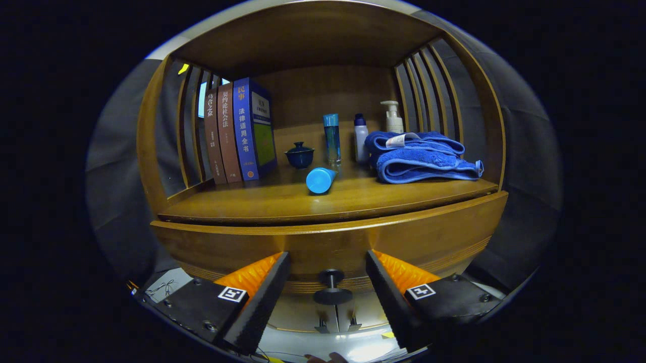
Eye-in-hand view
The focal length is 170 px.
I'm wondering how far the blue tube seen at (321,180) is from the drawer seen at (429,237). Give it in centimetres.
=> 13.8 centimetres.
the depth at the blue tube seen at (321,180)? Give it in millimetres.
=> 193 millimetres.
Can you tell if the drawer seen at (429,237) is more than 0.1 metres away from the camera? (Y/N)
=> Y.
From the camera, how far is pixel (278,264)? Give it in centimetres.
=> 10.9 centimetres.
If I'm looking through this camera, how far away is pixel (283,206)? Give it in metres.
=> 0.171 metres.
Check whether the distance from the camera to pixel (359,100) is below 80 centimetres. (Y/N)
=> Y.
